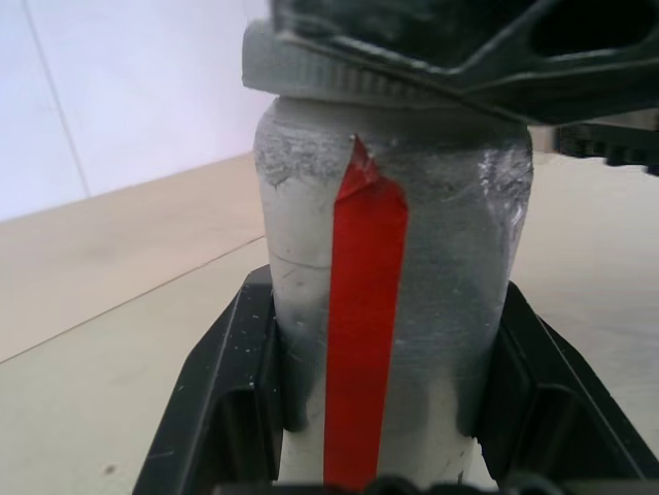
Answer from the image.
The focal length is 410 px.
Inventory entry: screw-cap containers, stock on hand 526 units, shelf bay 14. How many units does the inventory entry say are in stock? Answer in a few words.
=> 526 units
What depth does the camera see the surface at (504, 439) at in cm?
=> 6.5 cm
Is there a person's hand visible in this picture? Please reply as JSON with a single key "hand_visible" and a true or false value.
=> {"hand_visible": false}
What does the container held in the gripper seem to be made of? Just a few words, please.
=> Probably plastic
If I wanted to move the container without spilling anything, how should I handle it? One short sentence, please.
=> Keep it upright and grip its sides firmly but gently, without squeezing too hard.
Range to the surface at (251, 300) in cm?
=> 7.3 cm
